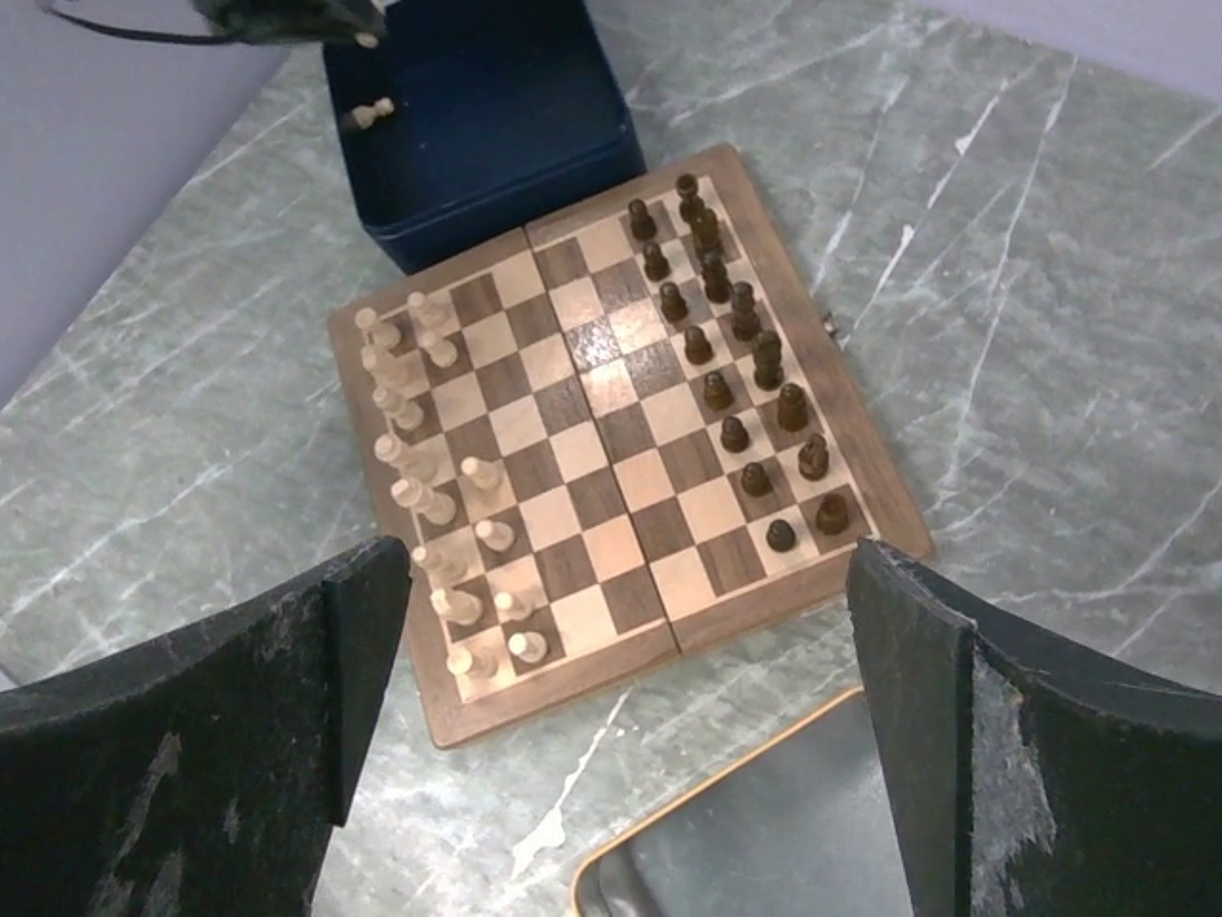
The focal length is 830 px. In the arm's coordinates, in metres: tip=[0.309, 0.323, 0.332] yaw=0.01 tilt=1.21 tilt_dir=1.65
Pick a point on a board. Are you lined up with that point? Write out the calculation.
Board: pixel (598, 449)
Going straight down, the gripper lands at: (758, 683)
Gap right in the image ≈ -0.085 m
Gap up in the image ≈ 0.130 m
Image right, in the arm's axes = (cos(yaw), sin(yaw)) = (cos(0.01), sin(0.01)) = (1.000, 0.010)
Image up, in the arm's axes = (-sin(yaw), cos(yaw)) = (-0.010, 1.000)
Move = gap right × image right + gap up × image up = -0.085 × (1.000, 0.010) + 0.130 × (-0.010, 1.000) = (-0.086, 0.129) m
Target = tip + move = (0.309, 0.323) + (-0.086, 0.129) = (0.223, 0.452) m
Distance to move = √((-0.086)² + 0.129²) = 0.155 m
Lined up (within 0.02 m)? 0.155 ≥ 0.02, so no
